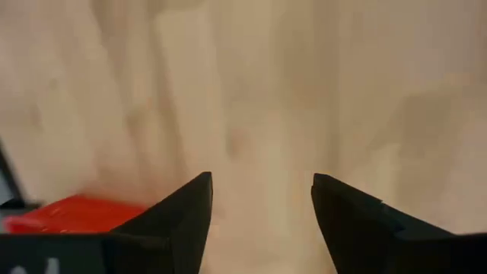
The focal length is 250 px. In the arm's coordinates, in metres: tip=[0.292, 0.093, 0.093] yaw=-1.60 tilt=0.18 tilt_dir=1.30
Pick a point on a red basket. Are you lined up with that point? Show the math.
Red basket: at (68, 213)
Where the gripper would land: (276, 123)
Error right in the image ~ -0.188 m
Error up in the image ~ -0.088 m
Image right, in the arm's axes = (cos(yaw), sin(yaw)) = (cos(-1.60), sin(-1.60)) = (-0.029, -1.000)
Image up, in the arm's axes = (-sin(yaw), cos(yaw)) = (1.000, -0.029)
Move = error right * image right + error up * image up = -0.188 * (-0.029, -1.000) + (-0.088) * (1.000, -0.029) = (-0.083, 0.191) m
New position = tip + move = (0.292, 0.093) + (-0.083, 0.191) = (0.209, 0.284) m
Distance to move = sqrt((-0.083)**2 + 0.191**2) = 0.208 m
Lined up (within 0.02 m)? 0.208 >= 0.02, so no
